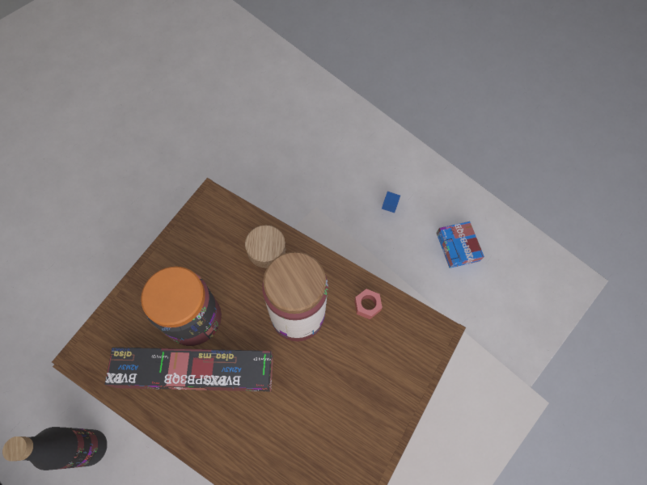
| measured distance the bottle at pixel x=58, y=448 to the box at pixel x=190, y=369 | 0.307 meters |
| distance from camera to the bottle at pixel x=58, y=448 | 0.683 meters |
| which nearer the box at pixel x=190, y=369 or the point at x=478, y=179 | The box at pixel x=190, y=369 |
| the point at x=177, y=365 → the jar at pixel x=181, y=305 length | 0.089 meters |
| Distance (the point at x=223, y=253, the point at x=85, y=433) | 0.407 meters |
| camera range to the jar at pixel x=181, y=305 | 0.506 meters |
